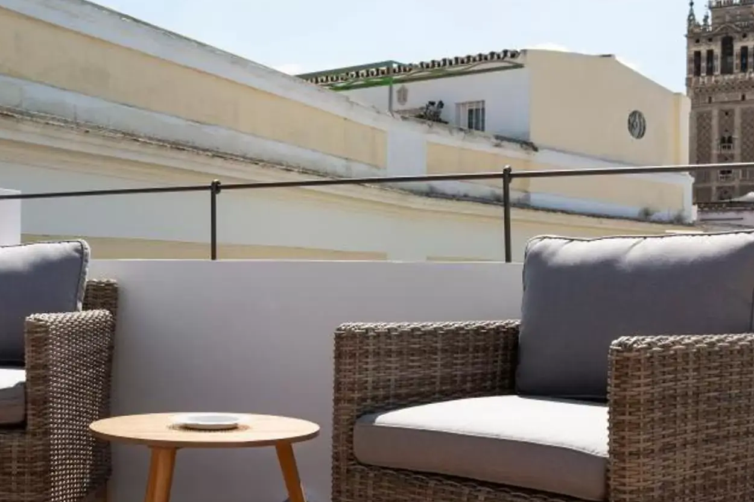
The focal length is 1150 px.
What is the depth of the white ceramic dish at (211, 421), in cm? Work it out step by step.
Opposite edges: (172, 421), (241, 421)
Physical size ≈ 15.9 cm
Apparent size = 241 - 172 = 69 px
Depth = focal length × physical size / apparent size = 1150 × 15.9 / 69 = 265.0 cm
